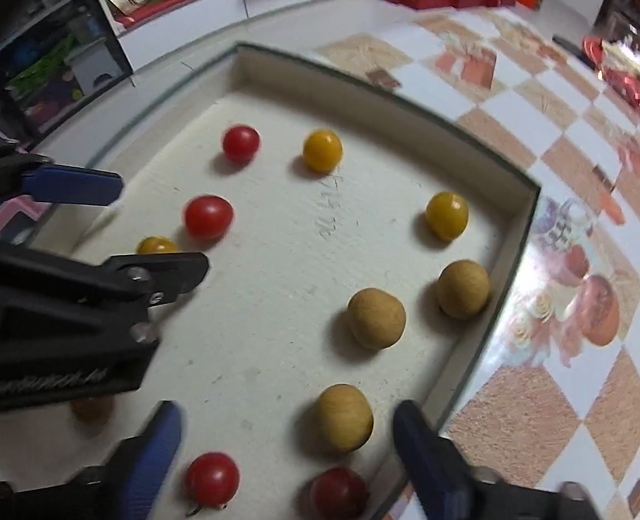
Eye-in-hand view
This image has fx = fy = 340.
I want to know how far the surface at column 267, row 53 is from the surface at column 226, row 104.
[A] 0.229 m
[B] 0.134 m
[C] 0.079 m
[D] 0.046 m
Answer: D
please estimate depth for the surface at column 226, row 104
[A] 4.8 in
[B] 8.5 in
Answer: B
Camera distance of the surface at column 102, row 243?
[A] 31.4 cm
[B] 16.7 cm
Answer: B
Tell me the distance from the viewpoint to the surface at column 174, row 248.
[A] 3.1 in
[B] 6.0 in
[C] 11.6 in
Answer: B
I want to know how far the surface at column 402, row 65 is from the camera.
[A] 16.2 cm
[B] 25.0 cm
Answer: B
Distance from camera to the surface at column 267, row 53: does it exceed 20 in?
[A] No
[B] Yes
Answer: A
